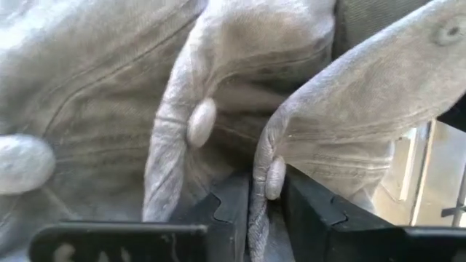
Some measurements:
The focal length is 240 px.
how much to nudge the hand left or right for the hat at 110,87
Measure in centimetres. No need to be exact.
5 centimetres left

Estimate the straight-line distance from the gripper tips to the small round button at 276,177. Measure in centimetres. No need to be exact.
2 centimetres

